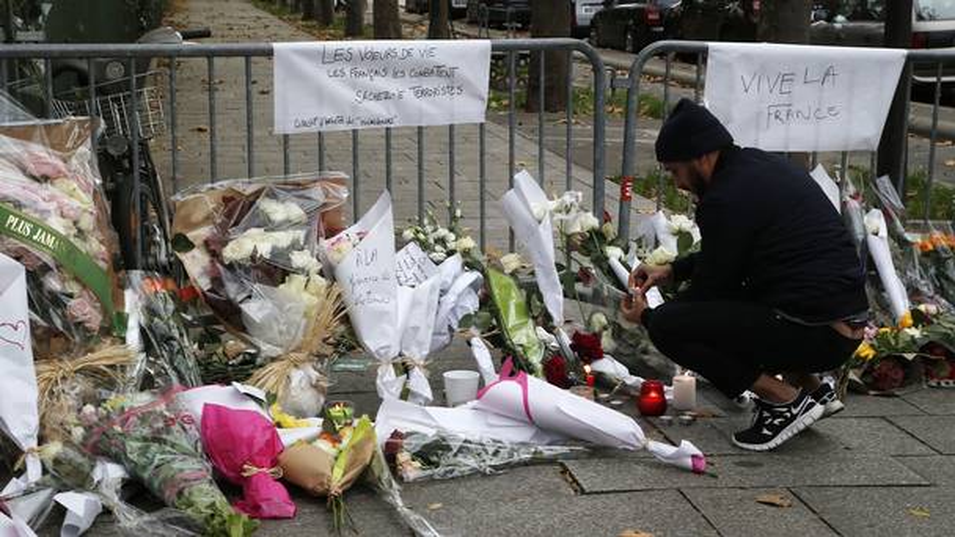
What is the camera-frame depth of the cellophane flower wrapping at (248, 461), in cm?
433.2
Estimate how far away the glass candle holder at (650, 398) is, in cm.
528.5
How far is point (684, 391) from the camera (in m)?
5.324
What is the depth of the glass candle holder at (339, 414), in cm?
469.5
